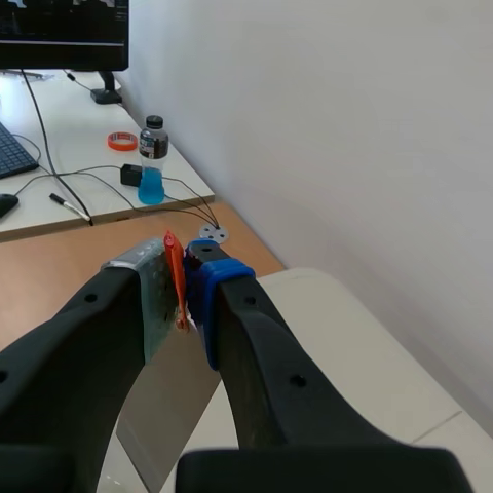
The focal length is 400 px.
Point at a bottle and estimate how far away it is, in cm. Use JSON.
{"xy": [155, 143], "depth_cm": 91.9}
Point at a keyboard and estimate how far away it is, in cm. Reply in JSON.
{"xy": [2, 154], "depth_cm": 106.5}
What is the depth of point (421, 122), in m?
0.571
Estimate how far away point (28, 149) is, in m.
1.127
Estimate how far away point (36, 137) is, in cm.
118.2
